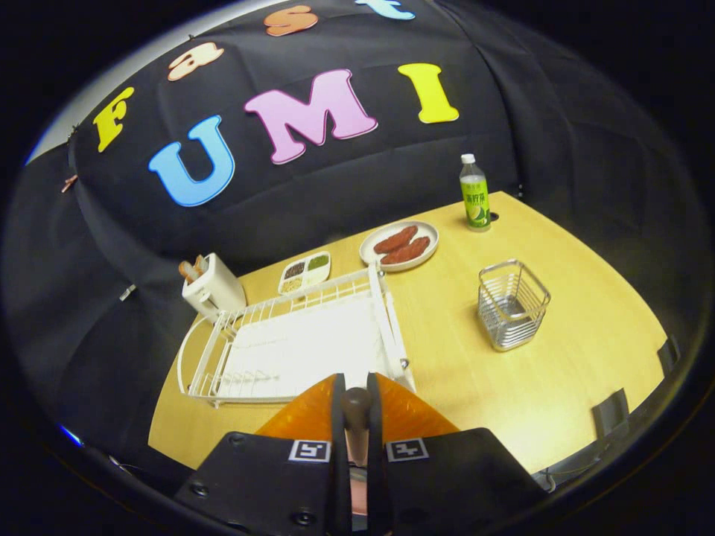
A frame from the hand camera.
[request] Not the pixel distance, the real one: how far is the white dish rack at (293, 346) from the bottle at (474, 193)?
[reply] Roughly 52.5 centimeters.
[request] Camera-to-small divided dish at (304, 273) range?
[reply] The camera is 63.8 centimeters from the small divided dish at (304, 273).
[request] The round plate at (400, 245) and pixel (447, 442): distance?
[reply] 53.1 centimeters or so.
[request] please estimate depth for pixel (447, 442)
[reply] Pixel (447, 442) sits about 5.7 centimeters away.
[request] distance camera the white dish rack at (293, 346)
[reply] About 43.0 centimeters from the camera.
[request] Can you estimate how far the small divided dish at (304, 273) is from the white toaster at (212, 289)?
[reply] Best guess: 24.6 centimeters.
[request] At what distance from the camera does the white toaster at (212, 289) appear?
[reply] Roughly 51.6 centimeters from the viewpoint.
